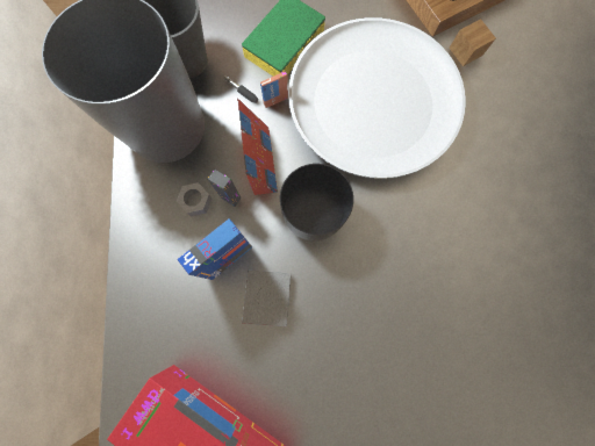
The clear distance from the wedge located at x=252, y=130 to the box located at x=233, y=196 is 0.019 meters.
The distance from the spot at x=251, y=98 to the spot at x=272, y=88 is 0.044 meters.
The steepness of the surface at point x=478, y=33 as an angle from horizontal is 0 degrees.
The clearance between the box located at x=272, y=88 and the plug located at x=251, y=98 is 0.009 meters.
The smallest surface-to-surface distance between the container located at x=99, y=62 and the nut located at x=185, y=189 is 0.046 meters.
